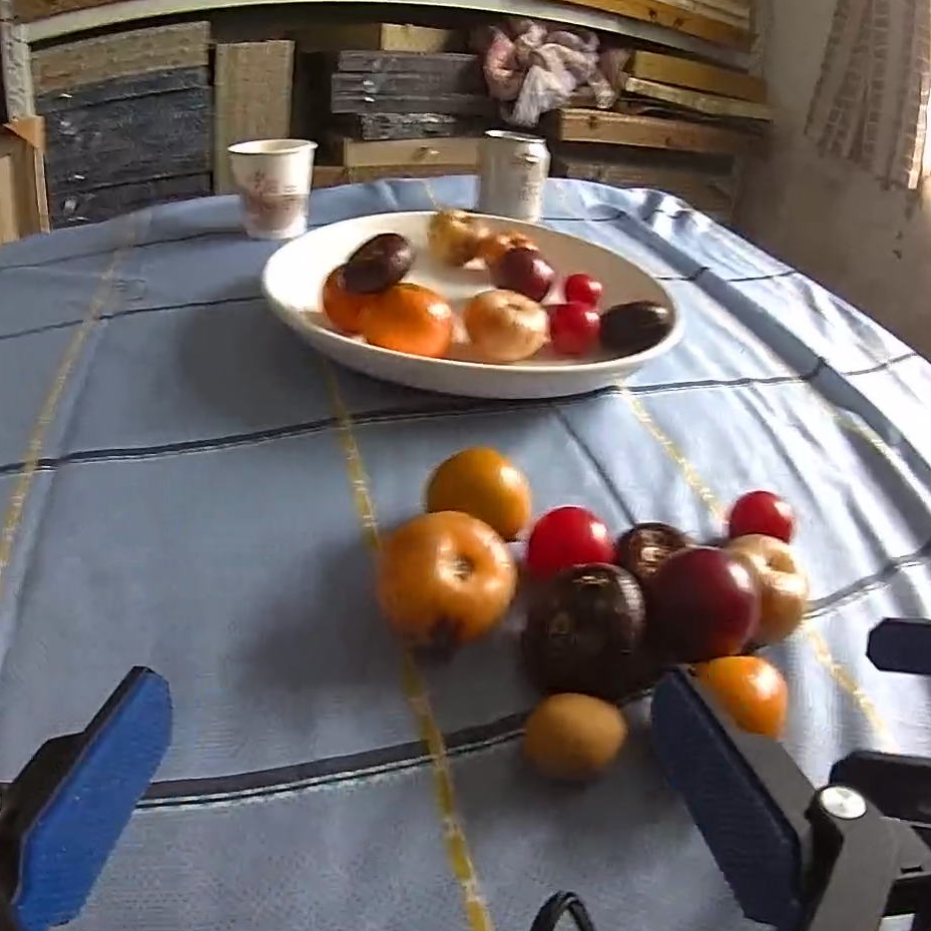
**Question:** From the camera's view, does putting your hand on the right side of the kiwi and pushing move the kiwi toward the paper cup?
**Answer:** yes

**Question:** Of the paper cup and the kiwi, how many sit further right in the photo than the kiwi: none or one?
**Answer:** none

